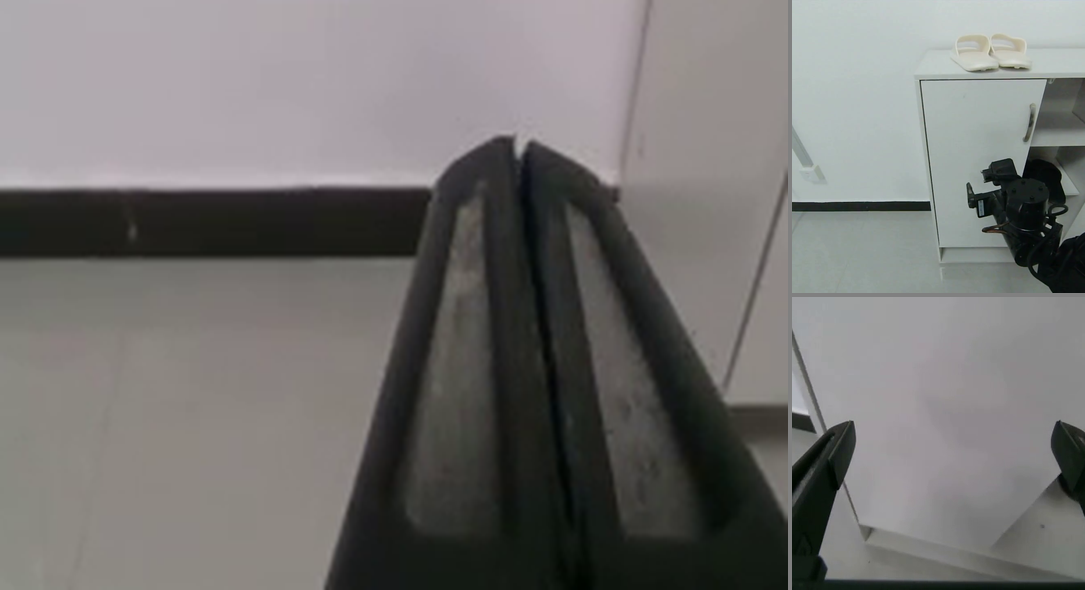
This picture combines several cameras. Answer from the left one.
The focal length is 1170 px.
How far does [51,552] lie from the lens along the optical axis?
0.646 metres

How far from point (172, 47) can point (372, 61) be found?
11.8 centimetres

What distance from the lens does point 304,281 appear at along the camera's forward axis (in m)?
0.779

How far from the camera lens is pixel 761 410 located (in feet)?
2.247

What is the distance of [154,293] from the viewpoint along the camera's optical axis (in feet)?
2.529

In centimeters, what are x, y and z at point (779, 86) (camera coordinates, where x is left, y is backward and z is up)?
(-15.7, -46.8, 8.5)

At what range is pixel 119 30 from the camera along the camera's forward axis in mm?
672

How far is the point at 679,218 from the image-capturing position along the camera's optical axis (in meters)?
0.623

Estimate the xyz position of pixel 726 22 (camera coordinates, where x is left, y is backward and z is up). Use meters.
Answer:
(-0.154, -0.530, 0.127)

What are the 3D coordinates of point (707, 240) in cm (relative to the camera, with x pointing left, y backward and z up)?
(-15.6, -57.4, 2.8)

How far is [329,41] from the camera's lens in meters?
0.681

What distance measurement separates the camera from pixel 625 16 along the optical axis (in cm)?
67.8

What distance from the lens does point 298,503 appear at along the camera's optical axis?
671 millimetres
